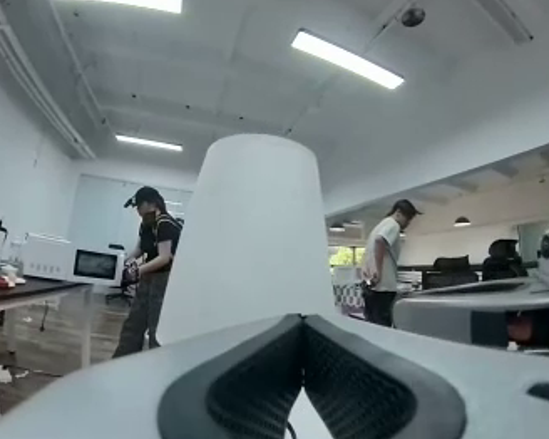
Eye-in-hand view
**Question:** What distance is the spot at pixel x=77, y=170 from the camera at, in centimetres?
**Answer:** 441 centimetres

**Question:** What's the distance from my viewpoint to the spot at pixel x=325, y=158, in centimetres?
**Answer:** 548 centimetres

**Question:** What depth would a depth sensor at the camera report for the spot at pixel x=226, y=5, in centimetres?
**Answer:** 215 centimetres

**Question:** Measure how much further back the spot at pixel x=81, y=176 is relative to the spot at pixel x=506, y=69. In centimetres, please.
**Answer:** 263 centimetres

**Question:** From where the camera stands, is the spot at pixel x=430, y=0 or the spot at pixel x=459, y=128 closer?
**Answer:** The spot at pixel x=430, y=0

